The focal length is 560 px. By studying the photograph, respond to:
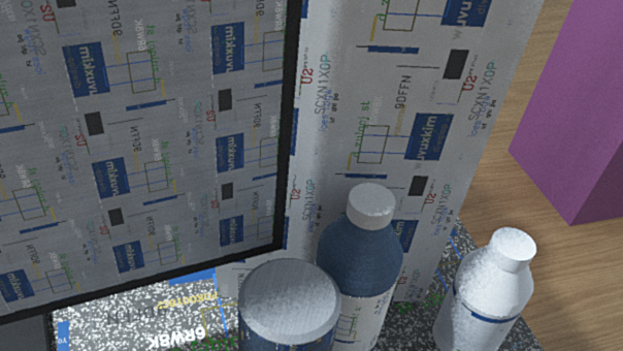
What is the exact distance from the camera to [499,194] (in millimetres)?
1972

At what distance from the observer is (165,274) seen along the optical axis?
0.392m

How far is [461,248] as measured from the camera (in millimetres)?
558

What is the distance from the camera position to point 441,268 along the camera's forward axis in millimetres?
536

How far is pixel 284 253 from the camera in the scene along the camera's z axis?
1.478 feet

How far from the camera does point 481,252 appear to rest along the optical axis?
1.372ft

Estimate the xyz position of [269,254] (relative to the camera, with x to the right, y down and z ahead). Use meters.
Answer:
(-0.034, 0.064, 0.451)

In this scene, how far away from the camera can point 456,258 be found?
54.7 centimetres

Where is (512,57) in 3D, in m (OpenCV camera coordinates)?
(0.117, -0.068, 0.338)

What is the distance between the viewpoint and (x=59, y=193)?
1.014ft

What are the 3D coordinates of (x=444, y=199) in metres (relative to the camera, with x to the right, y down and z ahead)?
(0.097, 0.018, 0.416)

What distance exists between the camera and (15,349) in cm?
42.3
